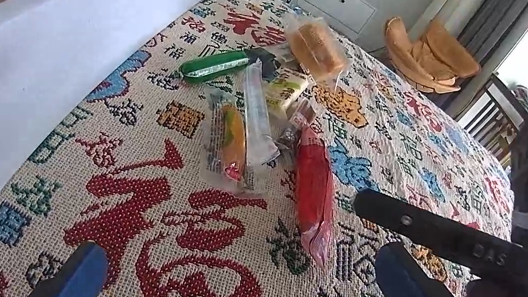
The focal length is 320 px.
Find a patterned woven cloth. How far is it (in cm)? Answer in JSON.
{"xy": [390, 128], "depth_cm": 46.2}
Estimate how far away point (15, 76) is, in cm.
11.9
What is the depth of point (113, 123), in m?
0.224
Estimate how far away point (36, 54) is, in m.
0.127
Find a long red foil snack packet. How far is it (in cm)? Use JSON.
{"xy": [315, 190], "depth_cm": 23.1}
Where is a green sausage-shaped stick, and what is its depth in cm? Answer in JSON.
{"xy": [217, 66], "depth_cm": 30.5}
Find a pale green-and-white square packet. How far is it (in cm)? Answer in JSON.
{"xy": [287, 92], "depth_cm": 33.3}
